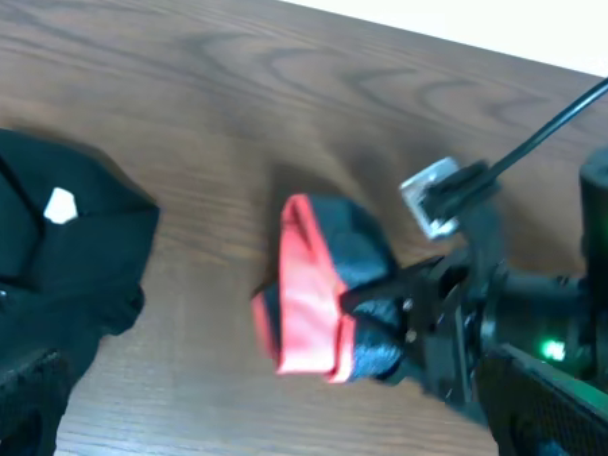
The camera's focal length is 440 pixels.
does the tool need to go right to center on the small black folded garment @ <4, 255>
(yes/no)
No
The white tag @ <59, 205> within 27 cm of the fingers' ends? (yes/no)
No
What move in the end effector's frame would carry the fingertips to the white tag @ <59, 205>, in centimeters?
19.2 cm to the left; 9.2 cm down; 28.1 cm forward
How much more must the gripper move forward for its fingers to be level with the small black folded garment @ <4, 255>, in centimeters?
Around 22.5 cm
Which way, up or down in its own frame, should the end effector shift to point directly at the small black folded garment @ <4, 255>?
Down
